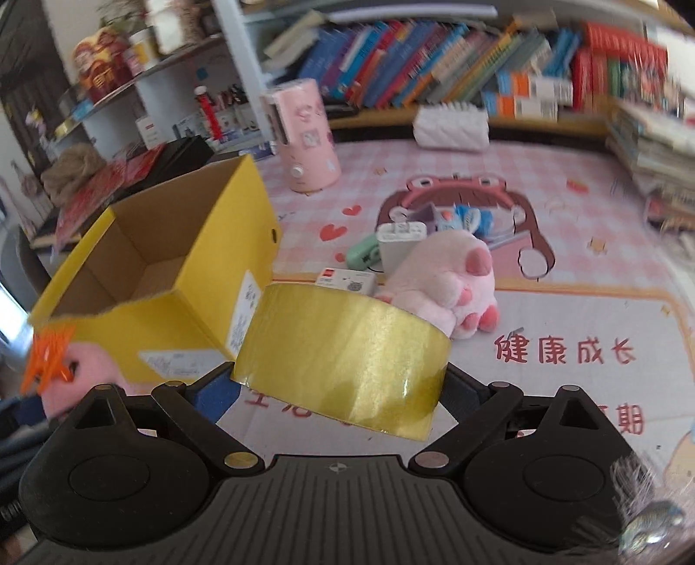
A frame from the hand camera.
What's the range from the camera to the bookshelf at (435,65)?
approx. 19.2in
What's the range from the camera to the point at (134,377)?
approx. 11.2in
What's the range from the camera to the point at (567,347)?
approx. 8.4in
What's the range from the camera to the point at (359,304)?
approx. 3.9in
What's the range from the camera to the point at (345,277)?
approx. 12.1in
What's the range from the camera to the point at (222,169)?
approx. 13.9in
